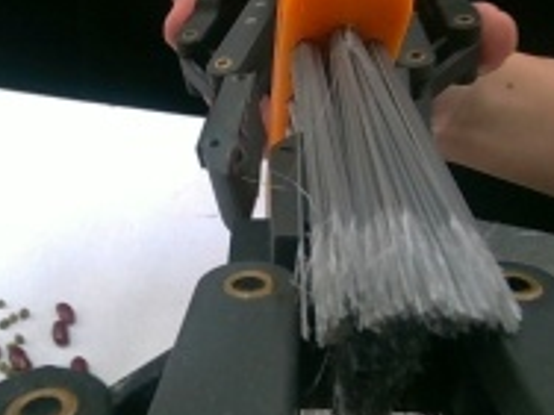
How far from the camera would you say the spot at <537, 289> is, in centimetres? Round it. 8
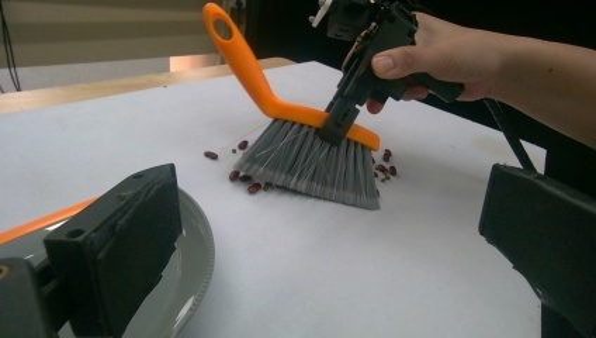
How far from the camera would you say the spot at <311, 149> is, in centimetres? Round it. 29
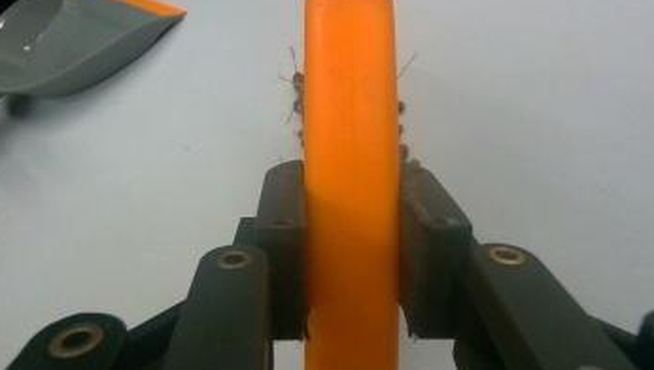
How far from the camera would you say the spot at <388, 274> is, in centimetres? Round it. 9
